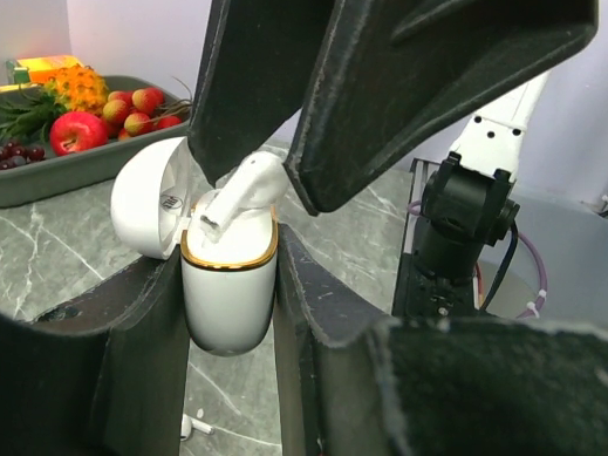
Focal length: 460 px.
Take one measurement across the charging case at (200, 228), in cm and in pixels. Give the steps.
Actual size: about 5.0 cm
Opposite edges: (143, 149), (268, 322)
Apparent size = sqrt((268 - 143)^2 + (322 - 149)^2) = 213 px
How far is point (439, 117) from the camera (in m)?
0.097
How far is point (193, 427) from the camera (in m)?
0.357
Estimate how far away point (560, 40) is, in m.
0.103
